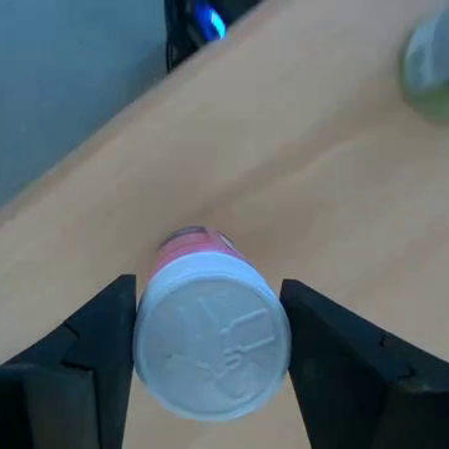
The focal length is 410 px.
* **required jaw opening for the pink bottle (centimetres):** 4
